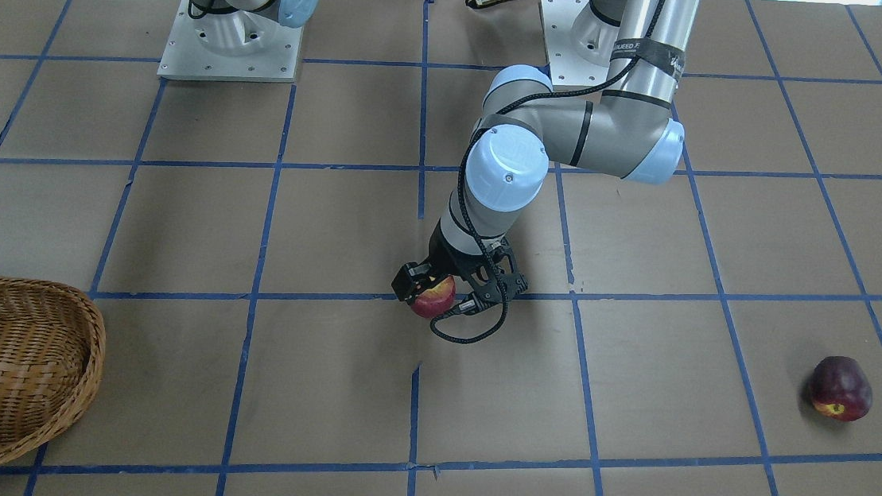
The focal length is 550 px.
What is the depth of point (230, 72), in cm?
104.4
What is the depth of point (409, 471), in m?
0.732
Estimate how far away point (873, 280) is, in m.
0.903
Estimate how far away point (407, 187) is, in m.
0.951
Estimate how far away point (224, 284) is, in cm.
84.6
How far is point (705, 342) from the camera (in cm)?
83.6
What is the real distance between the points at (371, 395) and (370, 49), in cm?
67.0
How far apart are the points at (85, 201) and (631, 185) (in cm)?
91.8
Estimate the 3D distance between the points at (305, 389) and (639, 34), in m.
0.624
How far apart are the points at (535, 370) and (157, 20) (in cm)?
100.4
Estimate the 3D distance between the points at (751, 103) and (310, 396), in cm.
96.1
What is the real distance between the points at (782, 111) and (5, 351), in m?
1.354
